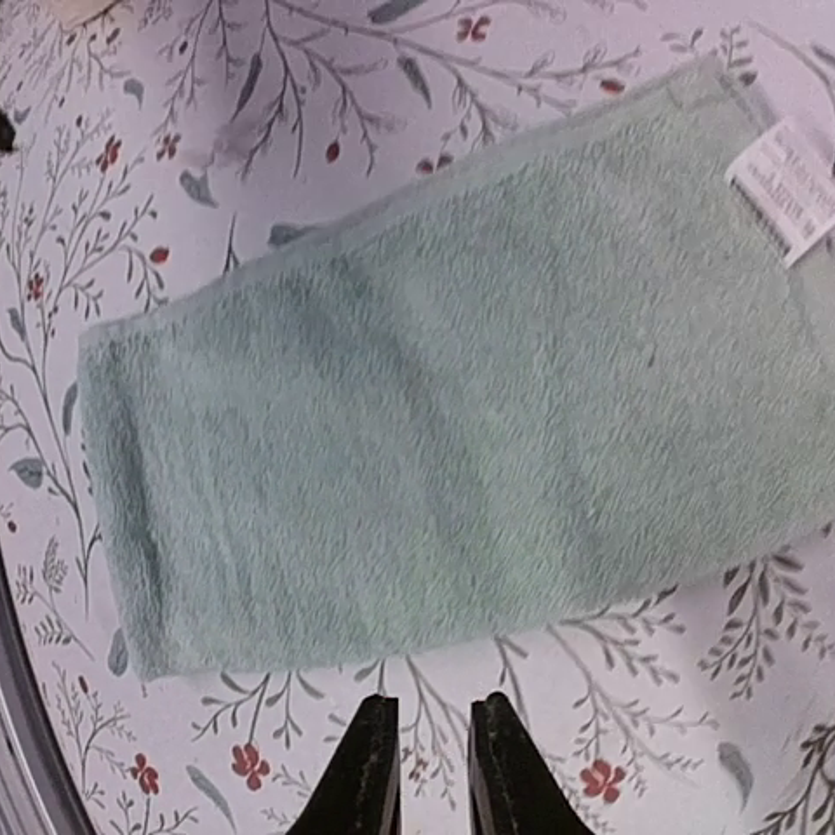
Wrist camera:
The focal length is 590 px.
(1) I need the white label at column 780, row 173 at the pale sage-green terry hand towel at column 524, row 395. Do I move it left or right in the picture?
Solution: left
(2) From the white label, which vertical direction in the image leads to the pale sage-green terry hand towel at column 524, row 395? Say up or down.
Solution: down
